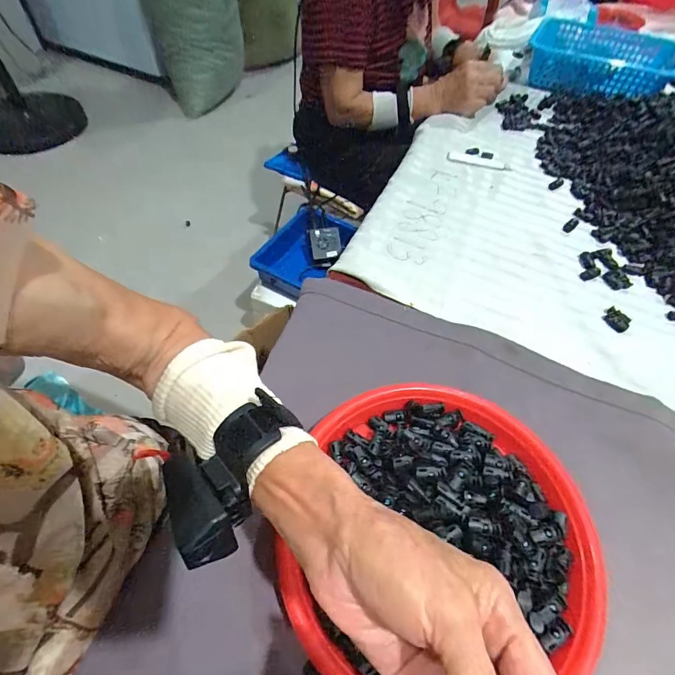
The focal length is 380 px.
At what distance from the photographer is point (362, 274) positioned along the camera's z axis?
0.504 meters

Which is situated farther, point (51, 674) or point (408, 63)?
point (408, 63)

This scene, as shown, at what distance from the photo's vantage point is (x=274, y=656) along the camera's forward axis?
279 mm

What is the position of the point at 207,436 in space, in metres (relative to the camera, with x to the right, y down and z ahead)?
(-0.087, 0.066, 0.253)

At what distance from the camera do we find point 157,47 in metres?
1.599

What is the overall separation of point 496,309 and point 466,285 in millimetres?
48

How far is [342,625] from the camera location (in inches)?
6.98

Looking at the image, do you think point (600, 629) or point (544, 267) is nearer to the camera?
point (600, 629)

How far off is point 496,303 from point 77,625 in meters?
0.506

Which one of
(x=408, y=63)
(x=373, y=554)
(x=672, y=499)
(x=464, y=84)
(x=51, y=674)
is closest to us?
(x=373, y=554)

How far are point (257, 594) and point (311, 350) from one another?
261mm

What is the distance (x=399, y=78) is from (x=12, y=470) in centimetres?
97.0

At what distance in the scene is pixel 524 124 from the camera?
0.776 m

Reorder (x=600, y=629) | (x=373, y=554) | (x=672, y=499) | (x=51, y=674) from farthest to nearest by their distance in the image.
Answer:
(x=672, y=499)
(x=600, y=629)
(x=51, y=674)
(x=373, y=554)

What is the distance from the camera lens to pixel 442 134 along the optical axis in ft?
2.413

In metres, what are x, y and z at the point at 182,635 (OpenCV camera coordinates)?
(-0.117, 0.224, 0.283)

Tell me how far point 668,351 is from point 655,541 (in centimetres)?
23.8

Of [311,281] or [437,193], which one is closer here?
[311,281]

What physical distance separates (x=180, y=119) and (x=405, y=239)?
1.402 m

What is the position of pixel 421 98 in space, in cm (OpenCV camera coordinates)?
(16.9, -47.9, 77.7)

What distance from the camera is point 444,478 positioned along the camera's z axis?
0.331 m

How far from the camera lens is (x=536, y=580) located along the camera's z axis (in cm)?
29.9

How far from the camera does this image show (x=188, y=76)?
1.716 m
